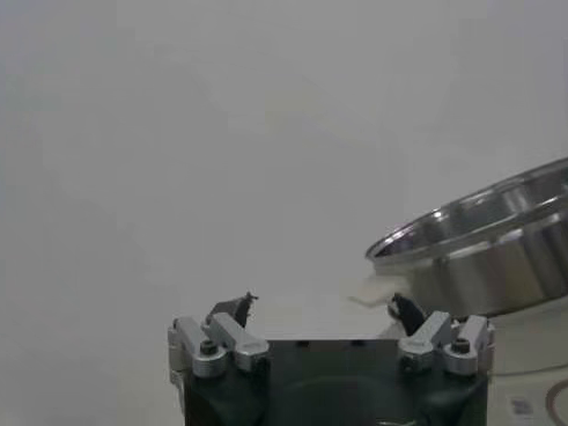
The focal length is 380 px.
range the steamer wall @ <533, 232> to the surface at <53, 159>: 28 in
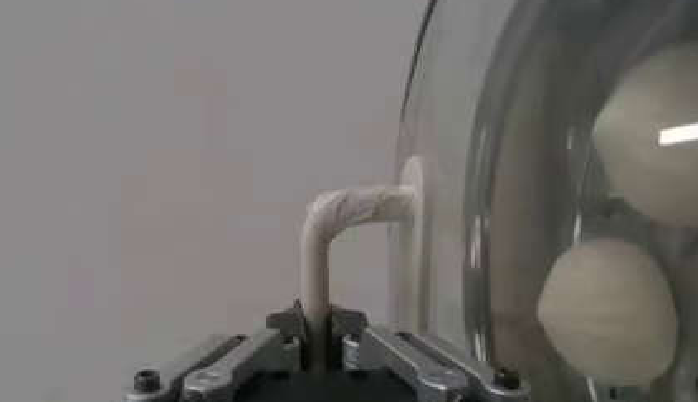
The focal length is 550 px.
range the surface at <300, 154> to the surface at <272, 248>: 4 in
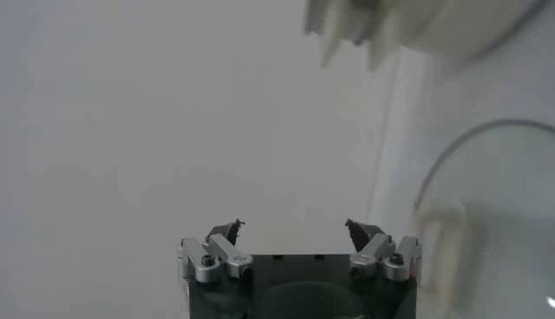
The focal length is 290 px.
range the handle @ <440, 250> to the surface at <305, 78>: 18 in
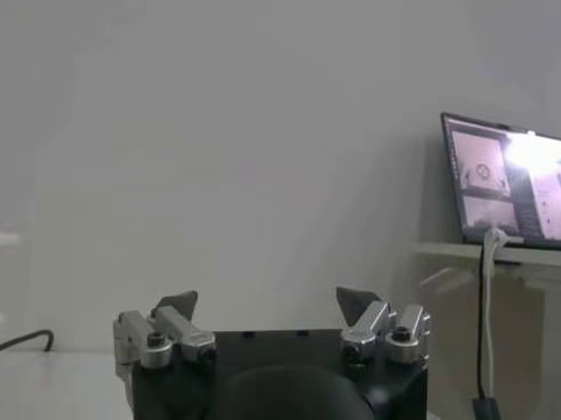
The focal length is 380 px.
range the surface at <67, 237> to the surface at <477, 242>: 27 in
